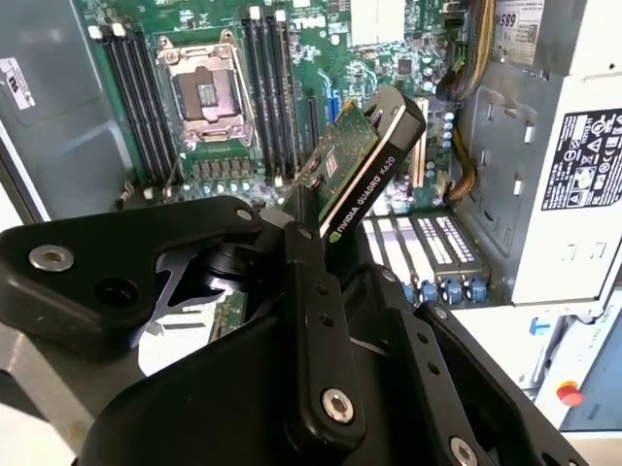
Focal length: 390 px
Of the gpu near (363, 160) and the surface at (103, 180), which has the smaller depth? the gpu near (363, 160)
How far into the scene is the surface at (276, 81), counting from the camera in millimetres? 349 millimeters
Distance, the gpu near (363, 160) to the surface at (29, 267) in millimetres? 95 millimeters
Which object, the surface at (288, 137) or the surface at (29, 267), has more distance to the camera? the surface at (288, 137)
depth from camera for the surface at (70, 363)
Answer in millimetres. 61 millimeters
Depth estimate for the surface at (67, 284), please. Answer in millimetres. 63 millimeters
The surface at (523, 411) is how far from the camera in millimetres? 83 millimeters
Length of the straight line joining the surface at (276, 81) and the surface at (288, 137) in millimetres? 53 millimeters
